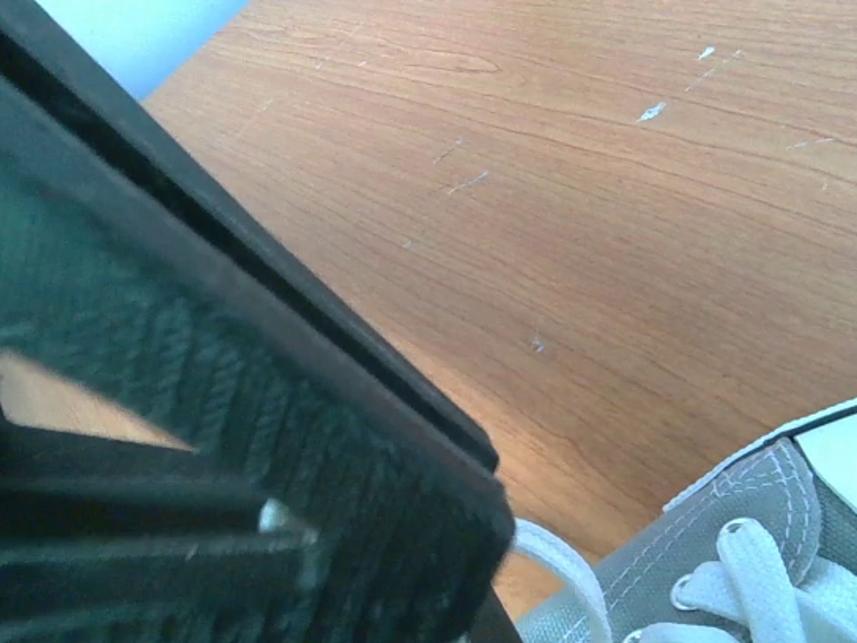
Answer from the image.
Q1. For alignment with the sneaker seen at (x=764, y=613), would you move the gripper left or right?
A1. right

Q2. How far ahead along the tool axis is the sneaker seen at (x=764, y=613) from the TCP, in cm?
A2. 1.2

